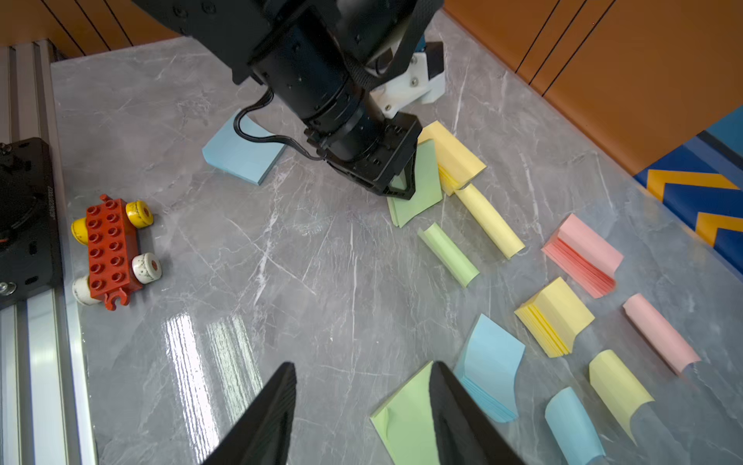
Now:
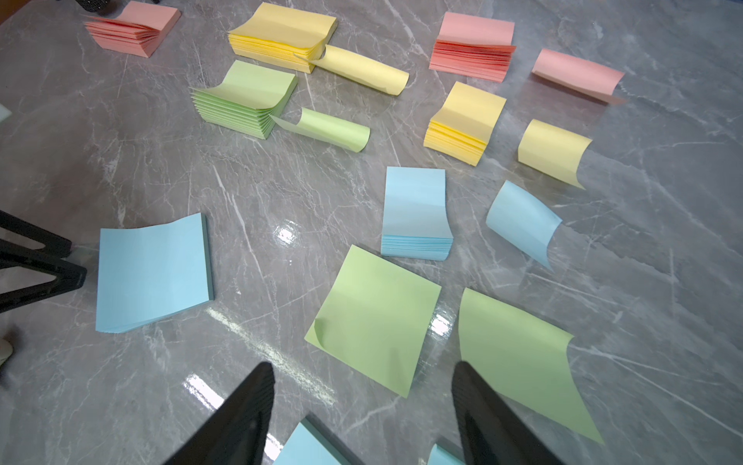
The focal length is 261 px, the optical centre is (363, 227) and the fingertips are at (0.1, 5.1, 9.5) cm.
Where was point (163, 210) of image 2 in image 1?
[303, 236]
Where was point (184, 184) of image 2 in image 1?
[326, 225]
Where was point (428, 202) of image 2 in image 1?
[502, 364]
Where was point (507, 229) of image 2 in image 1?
[557, 429]
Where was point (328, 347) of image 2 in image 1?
[388, 438]
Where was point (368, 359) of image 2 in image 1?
out of view
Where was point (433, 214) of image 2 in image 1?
[503, 377]
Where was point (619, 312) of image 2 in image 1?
out of view
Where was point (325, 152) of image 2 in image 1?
[436, 267]
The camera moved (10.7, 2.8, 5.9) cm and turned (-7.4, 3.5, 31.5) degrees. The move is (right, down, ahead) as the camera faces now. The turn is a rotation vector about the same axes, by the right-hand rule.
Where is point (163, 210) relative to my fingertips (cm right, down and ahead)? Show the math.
Same point in image 1: (303, 236)
Lens distortion: small
Without the rotation = (303, 236) rotated by (7.4, -3.5, -31.5) degrees = (292, 239)
Parallax in x = 292 − 163 = 129 px
Pixels from centre = 292 − 363 = -71 px
Depth = (focal length × move right − pixels from centre × move ahead) ÷ parallax = (261 × 10.7 − (-71) × 5.9) ÷ 129 = (2792.7 − (-418.9)) ÷ 129 = 3211.6 ÷ 129 = 24.9 cm
Right of the camera = (x − centre x) × depth ÷ focal length = (163 − 363) × 24.9 ÷ 261 = -19.1 cm
Down from the camera = (y − centre y) × depth ÷ focal length = (210 − 227) × 24.9 ÷ 261 = -1.6 cm
Offset = (right, down, depth) − fingertips = (-19.1, -1.6, 24.9) − (0.1, 5.1, 9.5) = (-19.2, -6.7, 15.4) cm
Between the fingers? no
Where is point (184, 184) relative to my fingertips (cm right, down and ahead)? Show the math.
Same point in image 1: (326, 225)
Lens distortion: small
Without the rotation = (326, 225) rotated by (7.4, -3.5, -31.5) degrees = (306, 217)
Parallax in x = 306 − 184 = 122 px
Pixels from centre = 306 − 363 = -57 px
Depth = (focal length × move right − pixels from centre × move ahead) ÷ parallax = (261 × 10.7 − (-57) × 5.9) ÷ 122 = (2792.7 − (-336.3)) ÷ 122 = 3129 ÷ 122 = 25.6 cm
Right of the camera ≈ -17.6 cm
Down from the camera ≈ -3.9 cm
Offset = (right, down, depth) − fingertips = (-17.6, -3.9, 25.6) − (0.1, 5.1, 9.5) = (-17.7, -9.0, 16.1) cm
Between the fingers? no
